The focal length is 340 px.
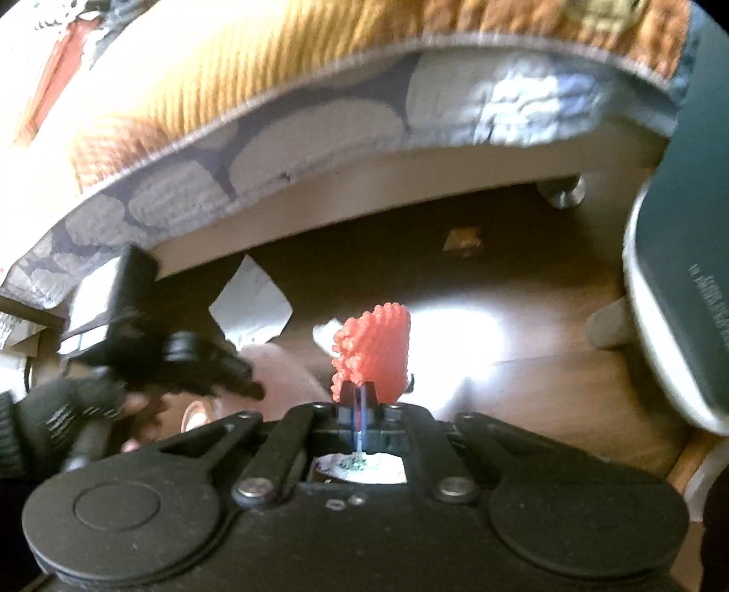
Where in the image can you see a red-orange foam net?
[374,349]

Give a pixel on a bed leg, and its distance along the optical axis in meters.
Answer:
(563, 191), 0.379 meters

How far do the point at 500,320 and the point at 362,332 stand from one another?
0.297 meters

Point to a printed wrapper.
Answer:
(365,467)

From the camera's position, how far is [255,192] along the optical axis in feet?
0.797

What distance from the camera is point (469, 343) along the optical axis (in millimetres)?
408

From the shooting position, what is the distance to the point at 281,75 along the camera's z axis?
14.5 cm

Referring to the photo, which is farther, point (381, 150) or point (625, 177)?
point (625, 177)

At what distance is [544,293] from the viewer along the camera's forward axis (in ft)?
1.257

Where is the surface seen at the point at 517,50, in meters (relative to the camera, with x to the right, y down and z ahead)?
(0.082, -0.134, 0.122)

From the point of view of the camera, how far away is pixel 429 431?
0.266 ft

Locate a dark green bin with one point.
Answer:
[684, 228]

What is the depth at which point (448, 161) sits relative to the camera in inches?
9.09

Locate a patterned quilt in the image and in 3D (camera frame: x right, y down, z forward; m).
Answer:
(319,123), at (-0.024, -0.115, 0.186)

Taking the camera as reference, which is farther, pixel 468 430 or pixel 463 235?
pixel 463 235

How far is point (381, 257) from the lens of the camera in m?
0.474

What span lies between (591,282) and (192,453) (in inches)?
17.77

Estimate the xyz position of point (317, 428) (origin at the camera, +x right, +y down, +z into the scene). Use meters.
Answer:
(-0.012, 0.034, 0.092)

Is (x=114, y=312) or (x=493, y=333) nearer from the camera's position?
(x=114, y=312)

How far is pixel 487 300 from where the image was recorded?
40.9 centimetres

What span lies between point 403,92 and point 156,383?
10.14 inches

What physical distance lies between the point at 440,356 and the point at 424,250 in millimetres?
145
